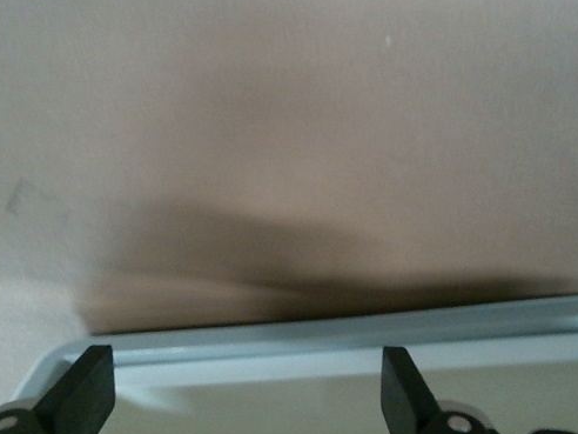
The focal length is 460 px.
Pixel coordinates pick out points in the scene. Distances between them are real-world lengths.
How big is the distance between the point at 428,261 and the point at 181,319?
11.7 centimetres

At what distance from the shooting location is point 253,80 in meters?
0.152

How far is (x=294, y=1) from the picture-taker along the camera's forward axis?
138 millimetres

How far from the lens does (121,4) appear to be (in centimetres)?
14.1

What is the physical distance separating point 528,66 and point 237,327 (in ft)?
0.516

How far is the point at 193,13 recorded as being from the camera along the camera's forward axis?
0.463 feet

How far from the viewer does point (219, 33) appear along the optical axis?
144 mm

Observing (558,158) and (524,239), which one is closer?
(558,158)

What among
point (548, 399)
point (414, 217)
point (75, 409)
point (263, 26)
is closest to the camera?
point (75, 409)

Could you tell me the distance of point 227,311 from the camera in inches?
8.40

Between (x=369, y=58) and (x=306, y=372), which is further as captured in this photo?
(x=306, y=372)

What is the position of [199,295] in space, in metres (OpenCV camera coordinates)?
(-0.041, 0.036, 0.209)

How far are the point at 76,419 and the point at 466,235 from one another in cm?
14.9

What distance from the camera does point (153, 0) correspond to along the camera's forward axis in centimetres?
14.0

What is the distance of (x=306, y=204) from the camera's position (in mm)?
178

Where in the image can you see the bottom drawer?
(368,344)

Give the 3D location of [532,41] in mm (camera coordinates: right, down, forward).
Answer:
(76, -54, 140)

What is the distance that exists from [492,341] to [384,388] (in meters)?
0.062
